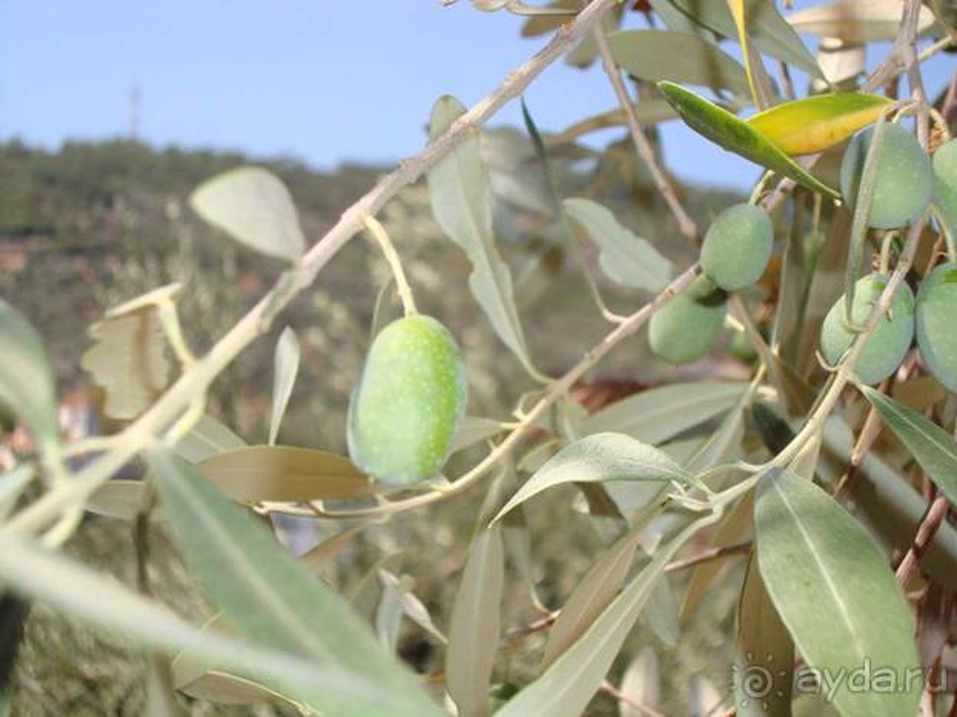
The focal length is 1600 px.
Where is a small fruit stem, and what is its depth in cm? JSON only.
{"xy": [392, 263], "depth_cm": 20.7}
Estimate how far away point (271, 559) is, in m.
0.171
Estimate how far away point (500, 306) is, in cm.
29.2
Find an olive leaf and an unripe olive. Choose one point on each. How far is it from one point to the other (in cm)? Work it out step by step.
Olive leaf: pixel (473, 227), depth ~ 28.0 cm
Unripe olive: pixel (407, 401), depth ~ 21.1 cm
Gap across the image ~ 3.0 cm
Depth gap = 28.0 - 21.1 = 6.9 cm
Straight-line distance = sqrt(gap across the image**2 + depth gap**2) = sqrt(3.0**2 + 6.9**2) = 7.5 cm
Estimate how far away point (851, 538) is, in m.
0.215
